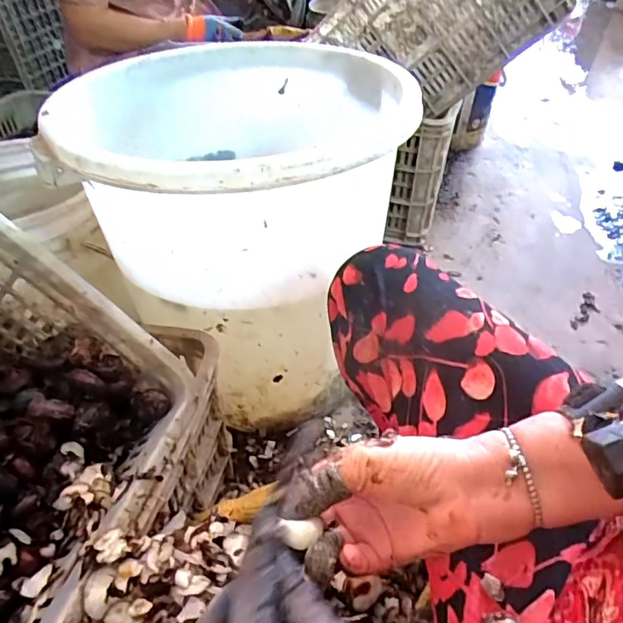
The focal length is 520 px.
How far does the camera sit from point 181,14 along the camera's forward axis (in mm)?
1326

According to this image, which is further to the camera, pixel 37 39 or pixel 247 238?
pixel 37 39

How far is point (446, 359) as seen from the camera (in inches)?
16.78

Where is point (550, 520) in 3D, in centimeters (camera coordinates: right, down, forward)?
(13.5, 11.9, 29.6)

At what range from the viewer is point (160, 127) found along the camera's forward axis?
2.902ft

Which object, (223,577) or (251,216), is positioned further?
(251,216)

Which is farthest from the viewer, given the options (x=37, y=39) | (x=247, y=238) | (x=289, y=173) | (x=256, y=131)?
(x=37, y=39)

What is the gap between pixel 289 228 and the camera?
0.581 m

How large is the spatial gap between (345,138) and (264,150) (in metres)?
0.178

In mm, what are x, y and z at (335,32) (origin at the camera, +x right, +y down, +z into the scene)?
(51, -600, 1125)

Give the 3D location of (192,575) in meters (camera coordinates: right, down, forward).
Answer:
(-0.094, 0.208, 0.413)

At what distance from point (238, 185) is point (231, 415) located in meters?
0.434

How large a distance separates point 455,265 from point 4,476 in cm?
101.9

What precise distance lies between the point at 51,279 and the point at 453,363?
15.47 inches

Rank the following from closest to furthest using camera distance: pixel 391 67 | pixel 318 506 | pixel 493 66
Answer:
pixel 318 506 → pixel 391 67 → pixel 493 66

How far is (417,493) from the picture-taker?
0.299 meters

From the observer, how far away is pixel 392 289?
475 millimetres

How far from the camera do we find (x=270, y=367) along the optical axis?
735 mm

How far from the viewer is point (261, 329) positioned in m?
0.678

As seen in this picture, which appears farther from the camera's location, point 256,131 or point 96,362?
point 256,131

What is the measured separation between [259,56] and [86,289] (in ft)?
1.743

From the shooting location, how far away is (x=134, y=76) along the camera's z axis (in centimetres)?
82.3

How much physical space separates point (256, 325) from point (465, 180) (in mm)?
1128
